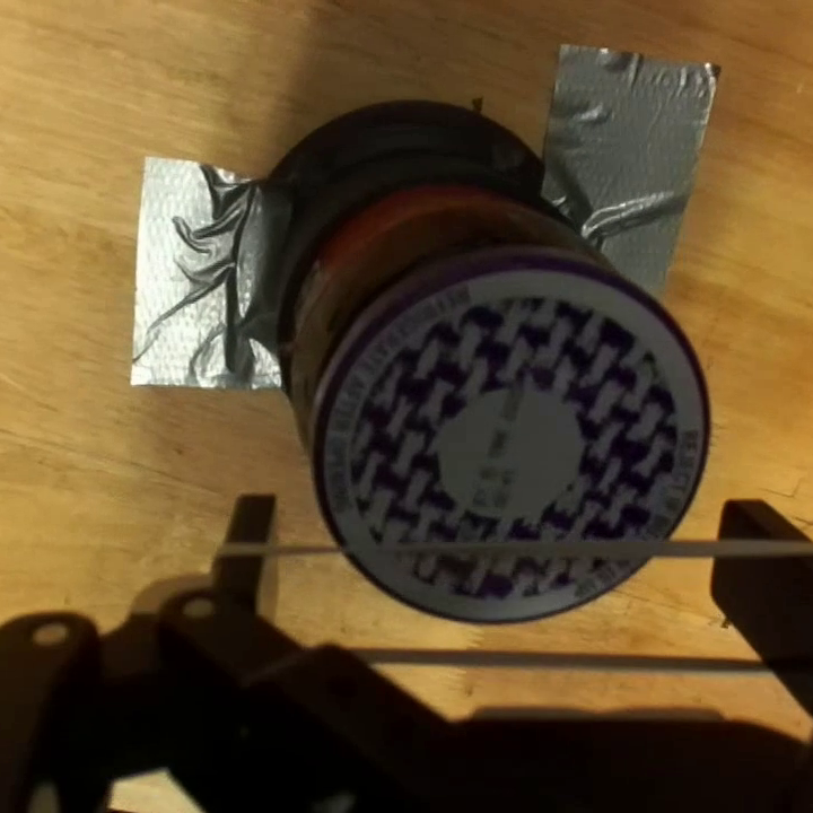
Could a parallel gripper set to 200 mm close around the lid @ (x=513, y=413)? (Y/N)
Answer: Y
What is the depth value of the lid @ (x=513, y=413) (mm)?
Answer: 138 mm
